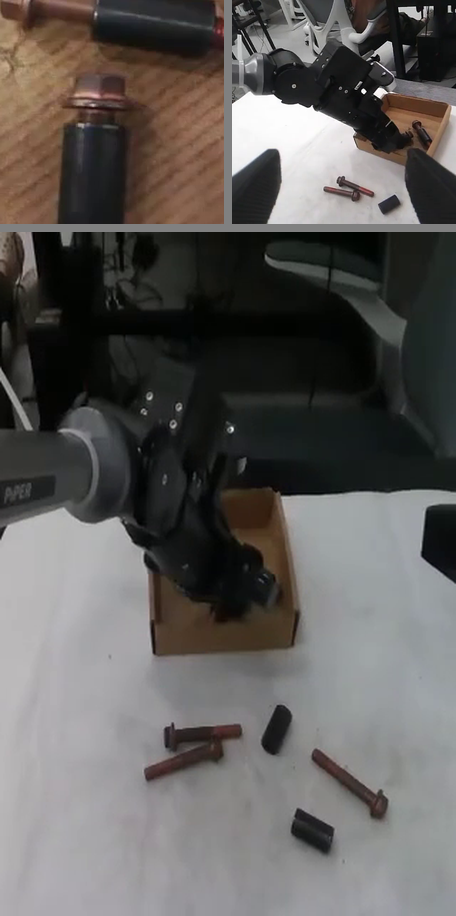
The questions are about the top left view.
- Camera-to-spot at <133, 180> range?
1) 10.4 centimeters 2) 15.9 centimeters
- 2
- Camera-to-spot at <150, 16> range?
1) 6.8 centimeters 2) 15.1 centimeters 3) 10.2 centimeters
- 2
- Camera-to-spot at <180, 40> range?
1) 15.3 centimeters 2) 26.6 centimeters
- 1
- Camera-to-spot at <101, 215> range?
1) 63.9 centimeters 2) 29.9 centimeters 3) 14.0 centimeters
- 3
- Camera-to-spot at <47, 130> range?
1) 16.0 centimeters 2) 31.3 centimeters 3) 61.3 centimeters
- 1
